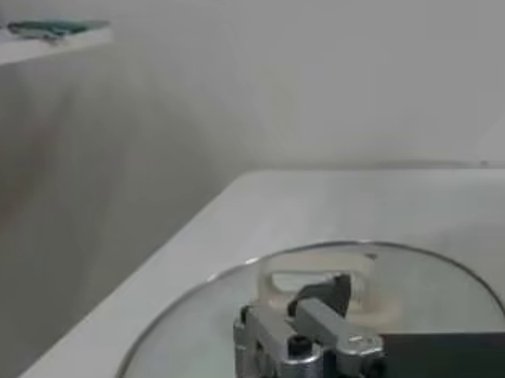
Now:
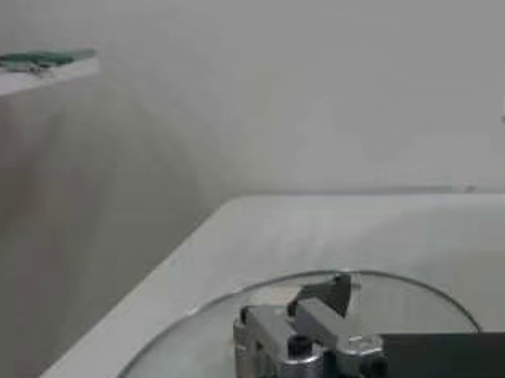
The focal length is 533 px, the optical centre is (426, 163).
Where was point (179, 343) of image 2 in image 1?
[195, 310]
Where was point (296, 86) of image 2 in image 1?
[309, 58]
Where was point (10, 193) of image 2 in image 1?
[25, 167]
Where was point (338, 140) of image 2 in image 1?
[351, 114]
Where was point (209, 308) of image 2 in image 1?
[226, 276]
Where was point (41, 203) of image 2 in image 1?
[55, 177]
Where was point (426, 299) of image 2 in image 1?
[443, 270]
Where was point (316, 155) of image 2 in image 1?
[329, 129]
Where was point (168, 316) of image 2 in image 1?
[183, 284]
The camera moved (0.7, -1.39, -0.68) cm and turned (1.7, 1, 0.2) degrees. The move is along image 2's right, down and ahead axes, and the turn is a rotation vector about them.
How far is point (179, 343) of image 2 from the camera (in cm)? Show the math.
In image 1: (195, 310)
Lens distortion: small
With the camera's turn undone = (195, 310) rotated by (-1.7, -1, -0.2) degrees = (182, 329)
Disparity in y = 329 - 343 = -14 px
Pixels from centre = 329 - 163 = 166 px
Depth = (focal length * move down - pixels from centre * move ahead) / disparity = (533 * (-1.39) - 166 * (-0.68)) / (-14) = (-740.87 - (-112.88)) / (-14) = -627.99 / (-14) = 44.9 cm
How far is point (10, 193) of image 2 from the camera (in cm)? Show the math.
In image 1: (25, 167)
Lens distortion: too large to triangulate
Depth by eye ~ 77.0 cm
